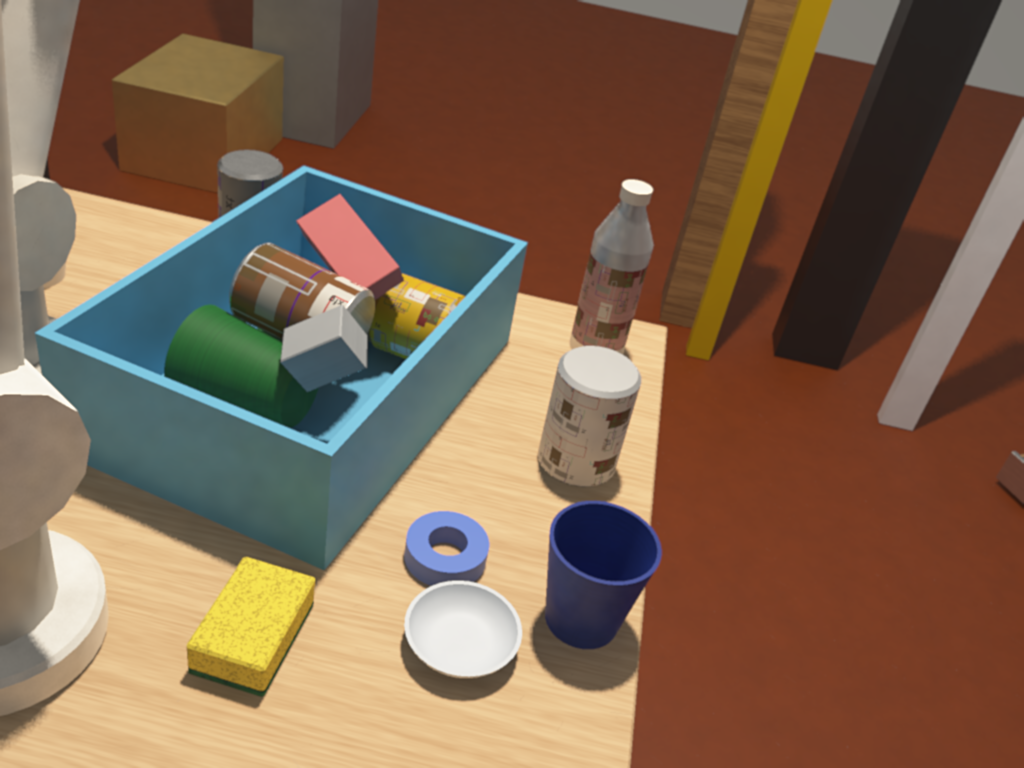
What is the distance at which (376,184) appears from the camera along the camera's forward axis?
9.829 ft

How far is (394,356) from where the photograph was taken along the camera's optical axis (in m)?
1.00

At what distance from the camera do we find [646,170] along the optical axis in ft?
11.17

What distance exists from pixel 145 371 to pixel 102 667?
0.700ft

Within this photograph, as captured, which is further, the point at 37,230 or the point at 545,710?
the point at 37,230

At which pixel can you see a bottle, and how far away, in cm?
(615, 272), 98.6 cm

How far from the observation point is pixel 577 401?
2.733 ft

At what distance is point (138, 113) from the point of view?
2.69m

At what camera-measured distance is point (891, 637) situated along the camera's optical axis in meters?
1.85

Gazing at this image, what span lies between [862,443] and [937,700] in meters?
0.72

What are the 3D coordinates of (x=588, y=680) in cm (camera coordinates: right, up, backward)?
(5.6, -21.8, -72.3)

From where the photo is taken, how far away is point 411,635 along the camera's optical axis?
710mm

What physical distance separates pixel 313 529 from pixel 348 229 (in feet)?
1.05

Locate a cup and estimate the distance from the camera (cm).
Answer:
(236, 366), 82.7 cm

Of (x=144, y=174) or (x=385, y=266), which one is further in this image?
(x=144, y=174)

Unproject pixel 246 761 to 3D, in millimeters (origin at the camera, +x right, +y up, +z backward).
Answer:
(-171, -242, -631)

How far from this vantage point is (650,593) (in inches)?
72.59

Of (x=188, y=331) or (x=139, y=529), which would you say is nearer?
(x=139, y=529)

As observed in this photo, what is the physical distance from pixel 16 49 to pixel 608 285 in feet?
1.83
